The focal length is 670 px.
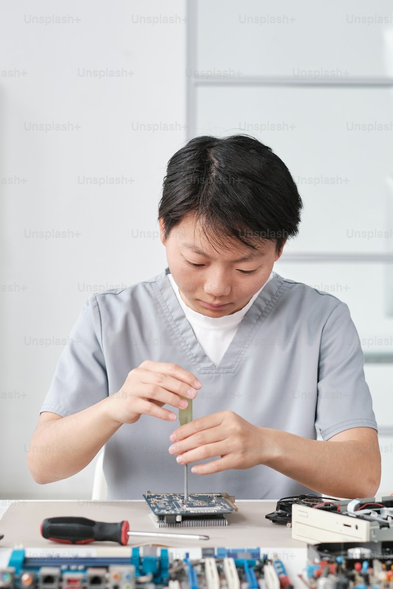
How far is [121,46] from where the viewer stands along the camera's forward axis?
3.37 m

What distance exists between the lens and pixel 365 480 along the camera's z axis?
1280 millimetres

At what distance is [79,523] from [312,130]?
232cm

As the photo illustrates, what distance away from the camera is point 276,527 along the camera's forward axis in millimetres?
1051

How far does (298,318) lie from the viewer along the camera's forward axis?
60.5 inches

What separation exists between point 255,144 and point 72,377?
0.61 meters

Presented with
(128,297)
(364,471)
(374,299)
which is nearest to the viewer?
(364,471)

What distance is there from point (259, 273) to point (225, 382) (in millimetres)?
298

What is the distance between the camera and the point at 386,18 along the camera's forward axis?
294cm

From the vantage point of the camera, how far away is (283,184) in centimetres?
129

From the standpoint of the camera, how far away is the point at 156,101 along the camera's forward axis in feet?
11.1

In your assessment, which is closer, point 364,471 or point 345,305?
point 364,471

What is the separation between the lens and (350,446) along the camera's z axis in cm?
128

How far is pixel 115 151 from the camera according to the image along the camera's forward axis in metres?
3.39

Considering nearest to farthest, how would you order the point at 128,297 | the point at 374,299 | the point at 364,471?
1. the point at 364,471
2. the point at 128,297
3. the point at 374,299

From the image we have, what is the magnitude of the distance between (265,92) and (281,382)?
1788 millimetres

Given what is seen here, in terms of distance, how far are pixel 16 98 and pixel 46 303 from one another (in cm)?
104

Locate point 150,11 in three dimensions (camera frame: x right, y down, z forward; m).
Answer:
(-0.23, -1.40, 3.35)

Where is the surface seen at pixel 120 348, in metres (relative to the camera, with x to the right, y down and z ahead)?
(-0.17, 0.12, 1.48)

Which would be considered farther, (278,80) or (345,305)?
(278,80)

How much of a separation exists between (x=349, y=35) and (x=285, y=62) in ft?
0.99

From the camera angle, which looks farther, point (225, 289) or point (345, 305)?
point (345, 305)

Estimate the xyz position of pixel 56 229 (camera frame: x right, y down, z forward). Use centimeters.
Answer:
(-71, -33, 340)
